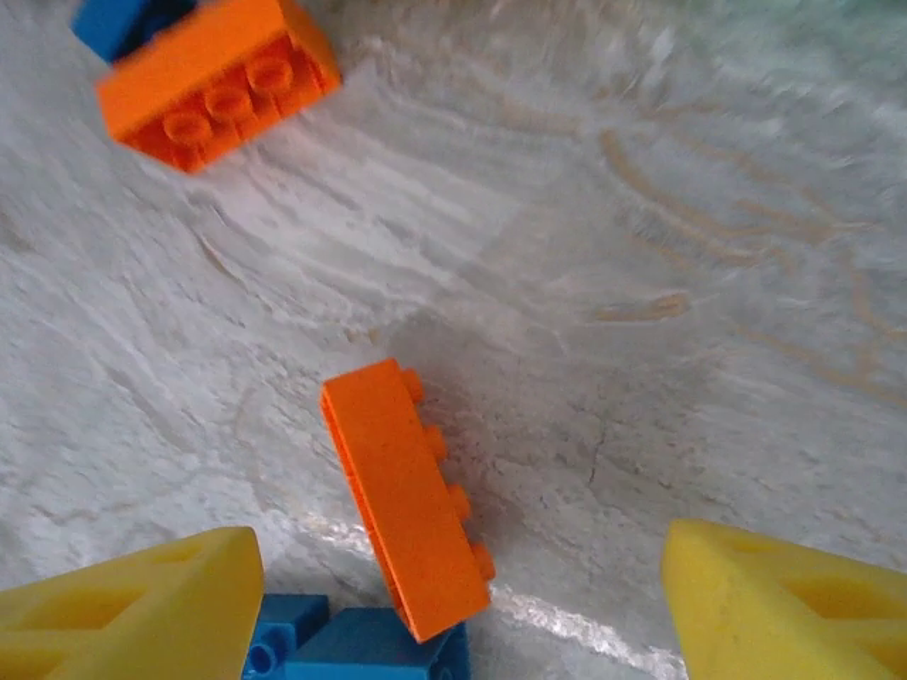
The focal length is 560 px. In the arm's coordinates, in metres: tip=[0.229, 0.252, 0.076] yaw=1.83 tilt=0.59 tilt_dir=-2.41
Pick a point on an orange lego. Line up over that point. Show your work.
Orange lego: pixel (435, 574)
Where the gripper would land: (528, 484)
Gap right in the image ≈ -0.018 m
Gap up in the image ≈ -0.017 m
Image right, in the arm's axes = (cos(yaw), sin(yaw)) = (cos(1.83), sin(1.83)) = (-0.256, 0.967)
Image up, in the arm's axes = (-sin(yaw), cos(yaw)) = (-0.967, -0.256)
Move = gap right × image right + gap up × image up = -0.018 × (-0.256, 0.967) + (-0.017) × (-0.967, -0.256) = (0.021, -0.013) m
Goal = tip + move = (0.229, 0.252) + (0.021, -0.013) = (0.250, 0.239) m
Length of the move = √(0.021² + (-0.013)²) = 0.025 m
Already lined up (within 0.02 m)? 0.025 ≥ 0.02, so no
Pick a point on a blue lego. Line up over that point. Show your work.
Blue lego: pixel (115, 27)
Where the gripper would land: (528, 484)
Gap right in the image ≈ -0.110 m
Gap up in the image ≈ 0.134 m
Image right, in the arm's axes = (cos(yaw), sin(yaw)) = (cos(1.83), sin(1.83)) = (-0.256, 0.967)
Image up, in the arm's axes = (-sin(yaw), cos(yaw)) = (-0.967, -0.256)
Move = gap right × image right + gap up × image up = -0.110 × (-0.256, 0.967) + 0.134 × (-0.967, -0.256) = (-0.101, -0.141) m
Goal = tip + move = (0.229, 0.252) + (-0.101, -0.141) = (0.128, 0.111) m
Length of the move = √((-0.101)² + (-0.141)²) = 0.173 m
Already lined up (within 0.02 m)? 0.173 ≥ 0.02, so no
